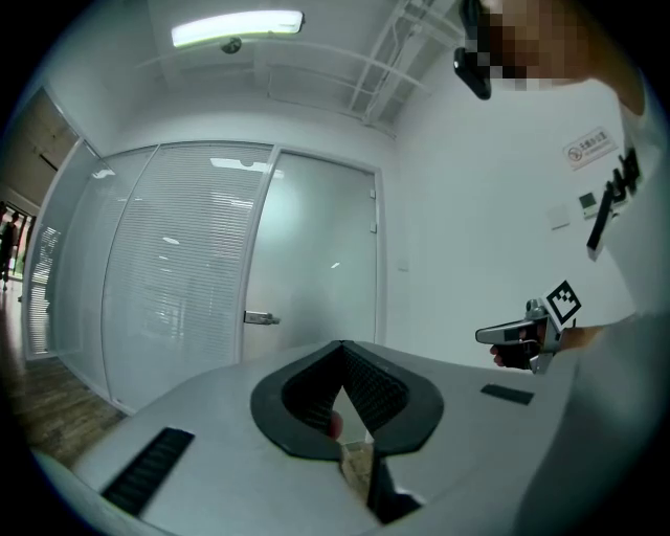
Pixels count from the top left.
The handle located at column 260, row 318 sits 85.7cm from the camera.
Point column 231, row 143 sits 93.3cm from the camera.
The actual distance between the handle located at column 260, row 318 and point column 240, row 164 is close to 109.3cm.
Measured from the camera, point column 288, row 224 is 99.9cm away.
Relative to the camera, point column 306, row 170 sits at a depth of 110.6cm.
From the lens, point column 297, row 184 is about 106.5cm away.
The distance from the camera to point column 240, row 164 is 94.1cm.
